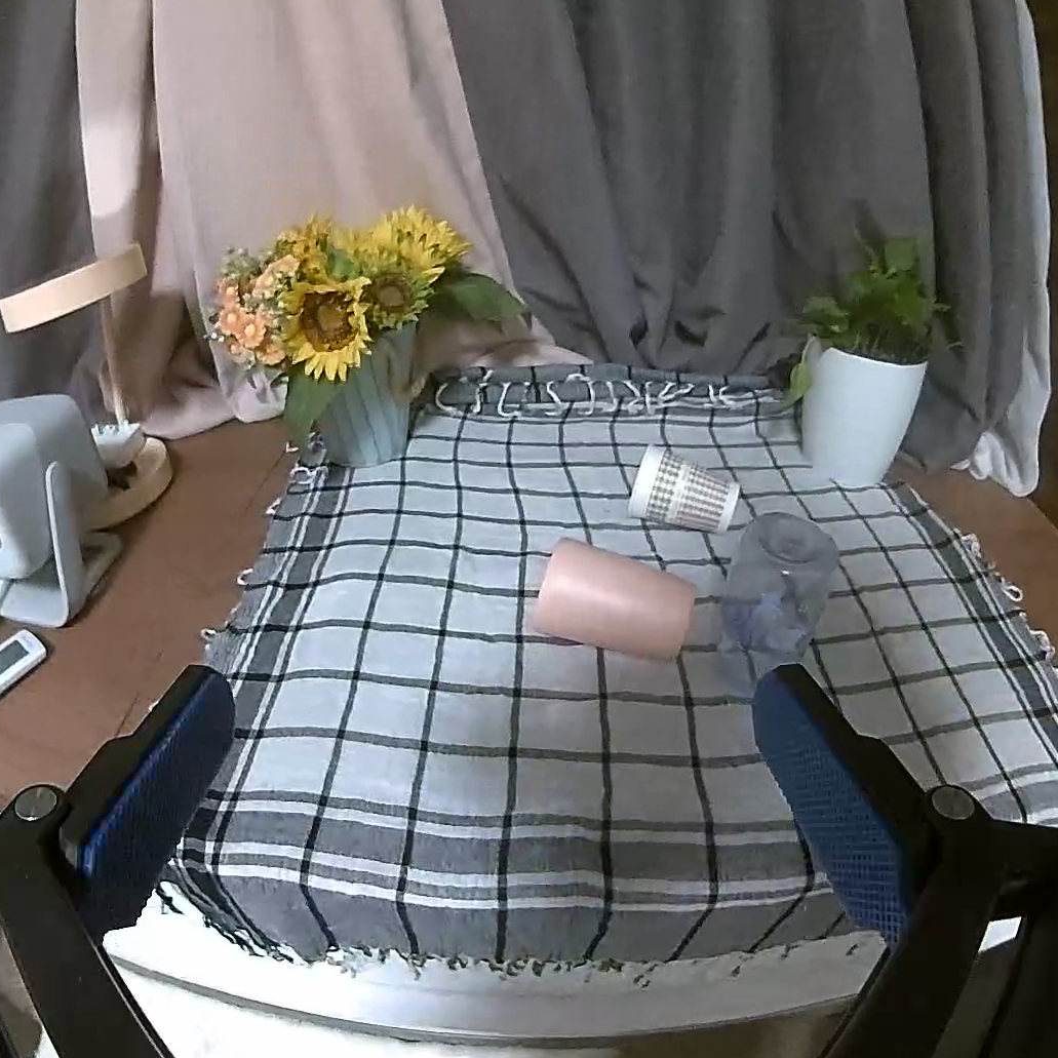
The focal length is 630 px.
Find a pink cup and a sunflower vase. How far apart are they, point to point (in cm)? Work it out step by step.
Pink cup: at (615, 598), depth ~ 42.8 cm
Sunflower vase: at (358, 401), depth ~ 65.0 cm
Offset in the image plane ~ 28.2 cm
Depth offset = 65.0 - 42.8 = 22.2 cm
Distance = sqrt(offset in the image plane**2 + depth offset**2) = sqrt(28.2**2 + 22.2**2) = 35.9 cm
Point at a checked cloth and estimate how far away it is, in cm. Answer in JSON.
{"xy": [461, 740], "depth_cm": 39.5}
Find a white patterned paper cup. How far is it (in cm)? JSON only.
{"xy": [683, 491], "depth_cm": 54.7}
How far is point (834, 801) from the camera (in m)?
0.08
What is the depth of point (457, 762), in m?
0.38
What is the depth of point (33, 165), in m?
0.59
